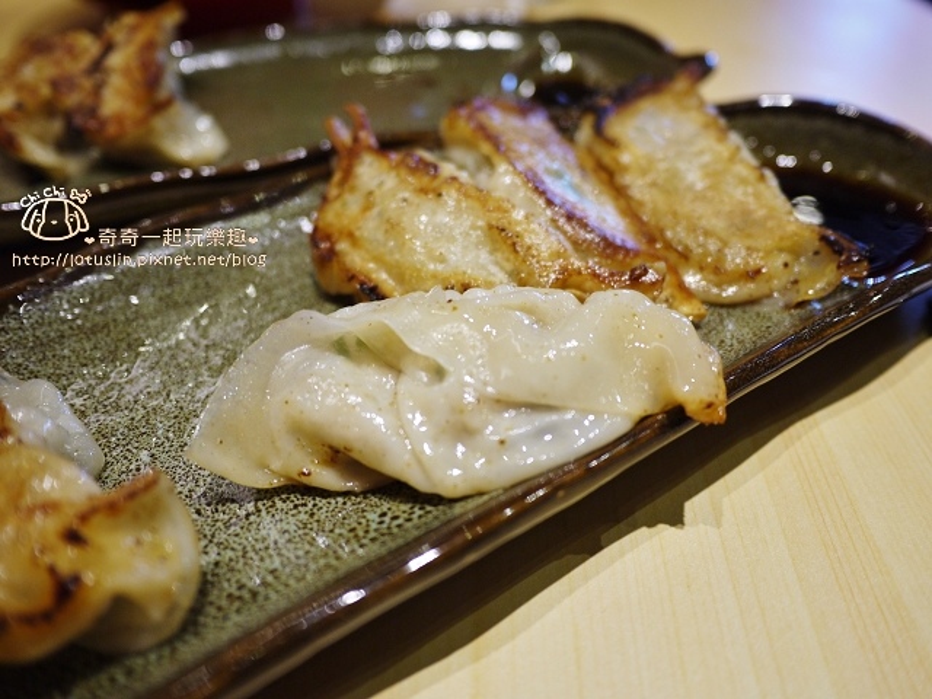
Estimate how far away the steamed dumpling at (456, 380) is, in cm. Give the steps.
Endpoints: (205, 406), (724, 383)
Actual size ≈ 9.4 cm
Apparent size = √((724 − 205)² + (406 − 383)²) = 520 px
Focal length ≈ 750 px
Depth = focal length × actual size / apparent size = 750 × 9.4 / 520 = 13.6 cm
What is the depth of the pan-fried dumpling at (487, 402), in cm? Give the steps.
Endpoints: (202, 412), (725, 386)
Actual size ≈ 9.5 cm
Apparent size = √((725 − 202)² + (412 − 386)²) = 524 px
Depth = focal length × actual size / apparent size = 750 × 9.5 / 524 = 13.6 cm
